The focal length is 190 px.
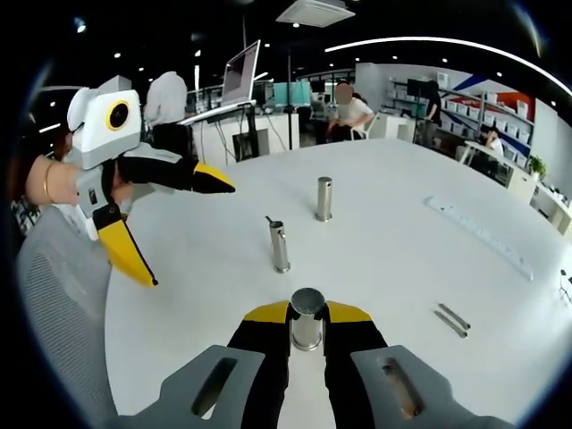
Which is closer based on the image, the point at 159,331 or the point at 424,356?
the point at 424,356

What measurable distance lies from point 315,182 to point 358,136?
2198 millimetres

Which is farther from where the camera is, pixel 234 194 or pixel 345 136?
pixel 345 136

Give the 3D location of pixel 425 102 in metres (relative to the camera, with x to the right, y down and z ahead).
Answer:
(2.508, -2.272, 2.544)

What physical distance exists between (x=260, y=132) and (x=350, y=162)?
1912 mm

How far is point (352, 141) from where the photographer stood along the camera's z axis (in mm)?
715

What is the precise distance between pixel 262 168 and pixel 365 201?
0.919ft

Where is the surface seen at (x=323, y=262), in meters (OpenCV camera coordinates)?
(0.031, 0.052, 0.216)

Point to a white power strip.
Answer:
[483,234]

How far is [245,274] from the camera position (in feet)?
0.67

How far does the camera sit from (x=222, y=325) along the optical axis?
0.15 meters

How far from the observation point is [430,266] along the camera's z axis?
7.65 inches

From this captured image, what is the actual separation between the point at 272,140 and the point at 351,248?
202.2 centimetres

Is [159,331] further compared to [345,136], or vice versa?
[345,136]

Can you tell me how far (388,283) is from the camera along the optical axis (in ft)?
0.60

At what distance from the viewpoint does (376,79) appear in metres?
4.38

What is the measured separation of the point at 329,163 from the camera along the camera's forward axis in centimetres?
49.5

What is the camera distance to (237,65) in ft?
1.85
